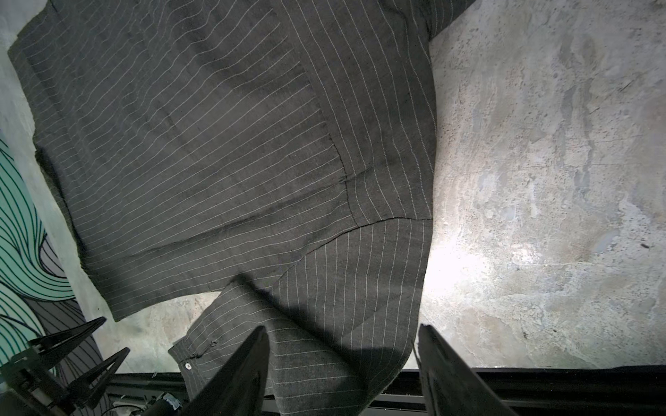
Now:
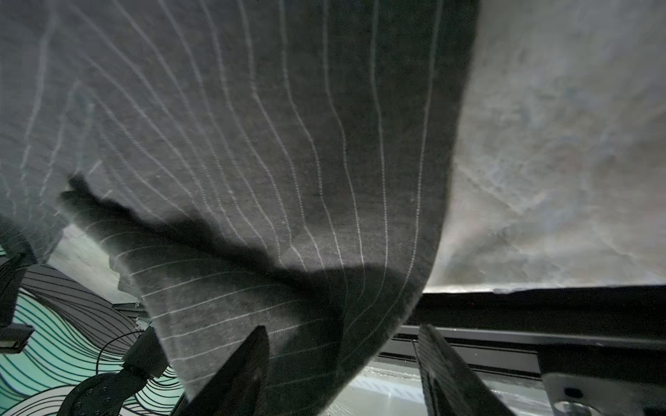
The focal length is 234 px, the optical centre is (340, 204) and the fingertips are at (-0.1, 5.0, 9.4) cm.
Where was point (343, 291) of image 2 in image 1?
[368, 361]
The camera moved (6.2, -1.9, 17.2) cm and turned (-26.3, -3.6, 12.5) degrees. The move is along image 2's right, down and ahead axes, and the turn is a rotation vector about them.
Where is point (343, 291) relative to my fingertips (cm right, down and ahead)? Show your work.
Same point in image 1: (368, 361)
Lens distortion: small, but non-square pixels can throw off triangulation
Depth by eye ≈ 12.2 cm
Right of the camera ≈ 0.2 cm
Down from the camera ≈ 4.2 cm
From the fingertips = (right, down, depth) − fingertips = (0.2, 4.2, 12.2) − (-0.1, 5.0, 9.4) = (0.3, -0.8, 2.8) cm
Would the fingertips close on that exact spot? no
